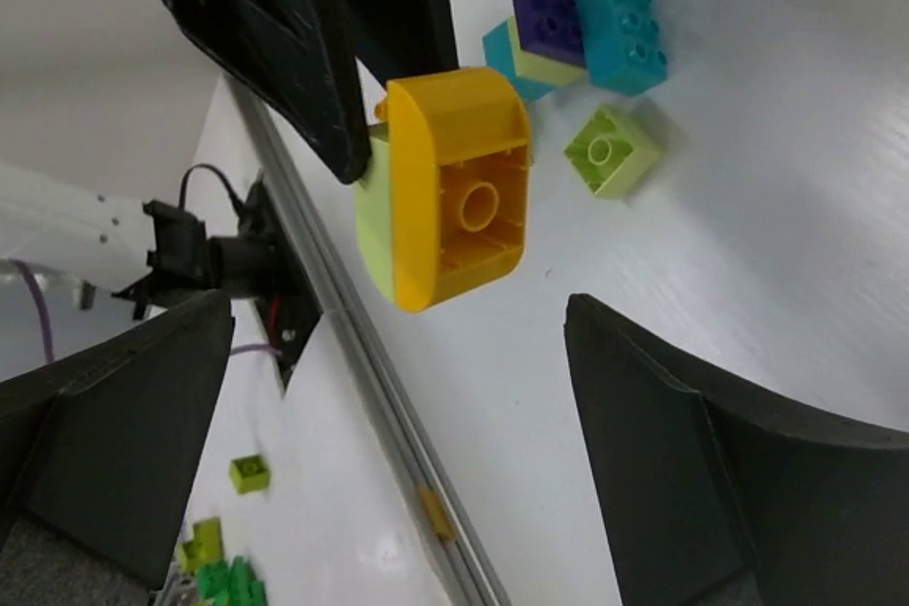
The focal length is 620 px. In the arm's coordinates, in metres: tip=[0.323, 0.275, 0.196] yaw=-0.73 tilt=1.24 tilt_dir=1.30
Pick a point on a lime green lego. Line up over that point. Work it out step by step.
Lime green lego: at (611, 151)
Where the gripper would land: (439, 304)
Error right in the image ≈ -0.044 m, ignoring height (the point only appears right of the landing spot because of the viewpoint)
Error up in the image ≈ 0.072 m
Image right, in the arm's axes = (cos(yaw), sin(yaw)) = (cos(-0.73), sin(-0.73)) = (0.745, -0.667)
Image up, in the arm's axes = (-sin(yaw), cos(yaw)) = (0.667, 0.745)
Move = error right · image right + error up · image up = -0.044 · (0.745, -0.667) + 0.072 · (0.667, 0.745) = (0.015, 0.083) m
New position = tip + move = (0.323, 0.275) + (0.015, 0.083) = (0.338, 0.358) m
Distance to move = √(0.015² + 0.083²) = 0.084 m
Lined up already (within 0.02 m)? 0.084 ≥ 0.02, so no
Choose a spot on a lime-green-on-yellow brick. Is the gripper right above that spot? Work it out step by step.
Lime-green-on-yellow brick: at (372, 190)
Where the gripper would land: (439, 304)
Error right in the image ≈ -0.015 m
Error up in the image ≈ 0.031 m
Image right, in the arm's axes = (cos(yaw), sin(yaw)) = (cos(-0.73), sin(-0.73)) = (0.745, -0.667)
Image up, in the arm's axes = (-sin(yaw), cos(yaw)) = (0.667, 0.745)
Move = error right · image right + error up · image up = -0.015 · (0.745, -0.667) + 0.031 · (0.667, 0.745) = (0.010, 0.033) m
New position = tip + move = (0.323, 0.275) + (0.010, 0.033) = (0.333, 0.308) m
Distance to move = √(0.010² + 0.033²) = 0.034 m
Lined up (within 0.02 m)? 0.034 ≥ 0.02, so no
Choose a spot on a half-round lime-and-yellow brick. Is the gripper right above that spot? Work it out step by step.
Half-round lime-and-yellow brick: at (443, 190)
Where the gripper would land: (439, 304)
Error right in the image ≈ 0.009 m
Error up in the image ≈ 0.027 m
Image right, in the arm's axes = (cos(yaw), sin(yaw)) = (cos(-0.73), sin(-0.73)) = (0.745, -0.667)
Image up, in the arm's axes = (-sin(yaw), cos(yaw)) = (0.667, 0.745)
Move = error right · image right + error up · image up = 0.009 · (0.745, -0.667) + 0.027 · (0.667, 0.745) = (0.025, 0.014) m
New position = tip + move = (0.323, 0.275) + (0.025, 0.014) = (0.348, 0.289) m
Distance to move = √(0.025² + 0.014²) = 0.029 m
Lined up (within 0.02 m)? 0.029 ≥ 0.02, so no
